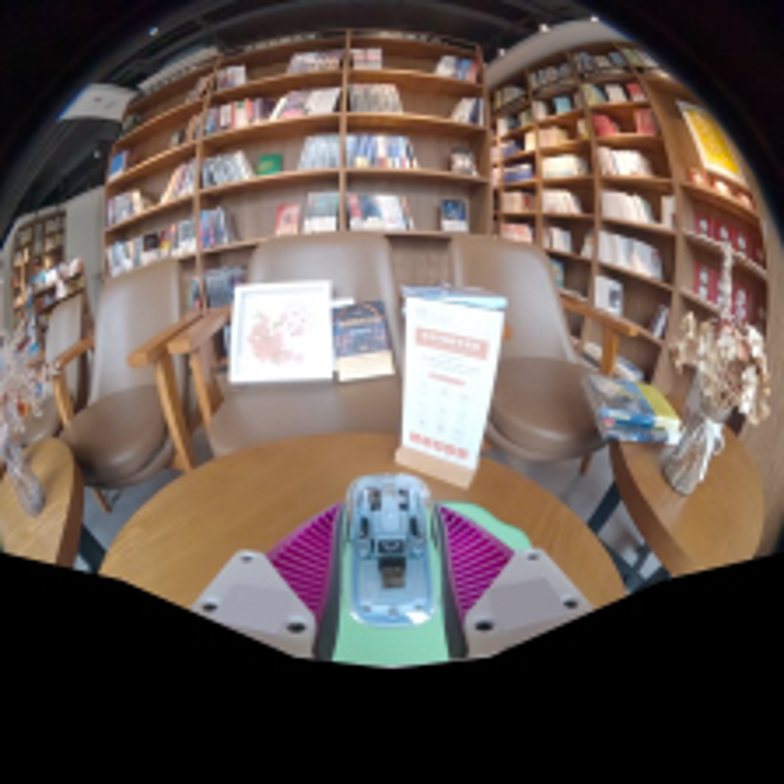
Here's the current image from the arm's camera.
The white sign at pixel (278, 330) vs the placard at pixel (449, 348): smaller in real life is the placard.
direction to move the white sign at pixel (278, 330) to reach the placard at pixel (449, 348), left or right: right
the depth move for the placard at pixel (449, 348) to reach the white sign at pixel (278, 330), relative to the camera, is farther
